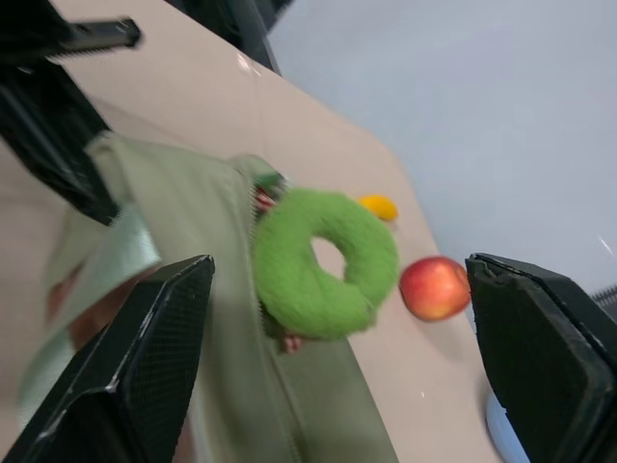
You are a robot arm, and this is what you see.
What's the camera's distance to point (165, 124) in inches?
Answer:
14.0 in
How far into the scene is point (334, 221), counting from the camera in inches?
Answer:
5.4 in
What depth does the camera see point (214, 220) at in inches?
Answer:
5.1 in
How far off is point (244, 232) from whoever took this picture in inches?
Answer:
5.2 in
